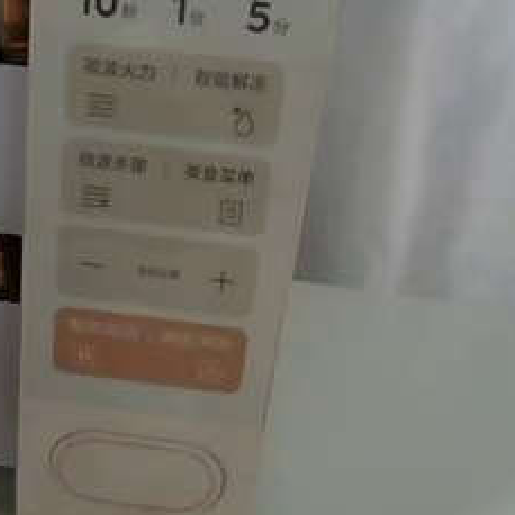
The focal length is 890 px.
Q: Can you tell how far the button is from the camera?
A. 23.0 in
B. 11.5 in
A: B
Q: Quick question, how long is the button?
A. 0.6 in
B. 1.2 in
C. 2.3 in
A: C
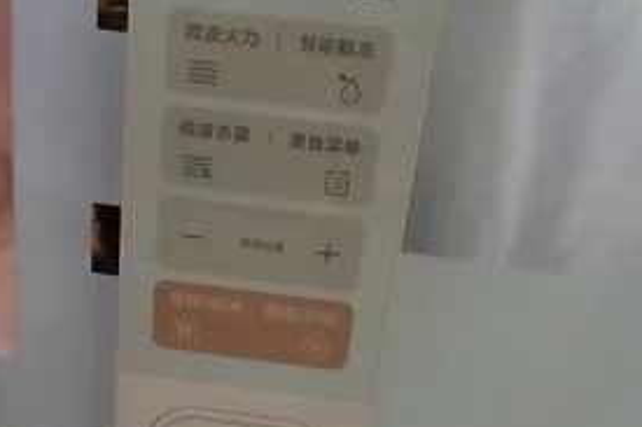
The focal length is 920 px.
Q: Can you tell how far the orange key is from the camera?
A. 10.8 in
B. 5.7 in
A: A
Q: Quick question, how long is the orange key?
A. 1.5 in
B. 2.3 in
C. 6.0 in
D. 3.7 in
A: B
